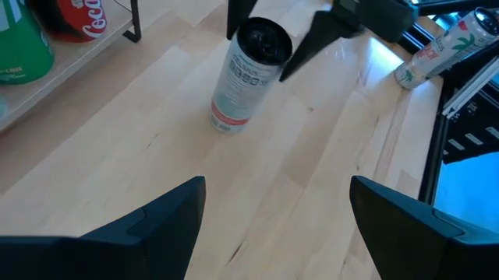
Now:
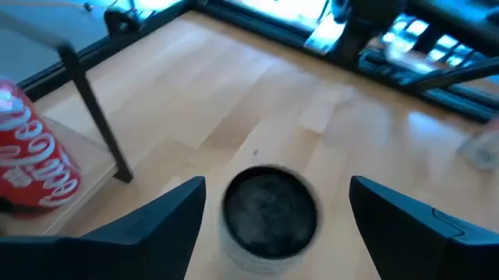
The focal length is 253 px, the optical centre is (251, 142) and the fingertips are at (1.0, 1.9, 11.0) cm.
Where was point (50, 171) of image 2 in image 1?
[93, 2]
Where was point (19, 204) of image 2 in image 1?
[70, 25]
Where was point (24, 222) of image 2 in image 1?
[69, 45]
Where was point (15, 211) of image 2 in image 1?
[63, 30]
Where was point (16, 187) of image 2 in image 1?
[73, 6]
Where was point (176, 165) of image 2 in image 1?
[176, 37]
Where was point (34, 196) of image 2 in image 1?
[81, 21]
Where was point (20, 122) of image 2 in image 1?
out of view
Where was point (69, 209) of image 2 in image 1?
[97, 46]
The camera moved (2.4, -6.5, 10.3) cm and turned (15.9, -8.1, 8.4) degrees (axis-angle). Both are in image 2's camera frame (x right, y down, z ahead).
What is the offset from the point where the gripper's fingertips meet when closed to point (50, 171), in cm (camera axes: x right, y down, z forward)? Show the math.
Same point in image 1: (93, 2)
Lens distortion: small
With the camera's turn undone = (93, 2) rotated by (-15.9, 8.1, -8.4) degrees = (139, 107)
Shift in x = 139 − 50 = 89 px
Pixels from centre = 139 − 251 = -112 px
Depth = (focal length × move right − pixels from centre × move ahead) / shift = (253 × 2.4 − (-112) × 10.3) / 89 = (607.2 − (-1153.6)) / 89 = 1760.8 / 89 = 19.8 cm
Right of the camera ≈ -16.0 cm
Down from the camera ≈ 2.3 cm
From the fingertips = (right, down, depth) − fingertips = (-16.0, 2.3, 19.8) − (1.0, 1.9, 11.0) = (-17.0, 0.4, 8.8) cm
Would closing now pinch that exact spot? no
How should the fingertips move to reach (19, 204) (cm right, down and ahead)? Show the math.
Same point in image 1: (70, 25)
Lens distortion: small
With the camera's turn undone = (70, 25) rotated by (-15.9, 8.1, -8.4) degrees = (121, 129)
Shift in x = 121 − 19 = 102 px
Pixels from centre = 121 − 251 = -130 px
Depth = (focal length × move right − pixels from centre × move ahead) / shift = (253 × 2.4 − (-130) × 10.3) / 102 = (607.2 − (-1339)) / 102 = 1946.2 / 102 = 19.1 cm
Right of the camera ≈ -17.7 cm
Down from the camera ≈ 4.8 cm
From the fingertips = (right, down, depth) − fingertips = (-17.7, 4.8, 19.1) − (1.0, 1.9, 11.0) = (-18.7, 2.9, 8.1) cm
Would closing now pinch that exact spot? no
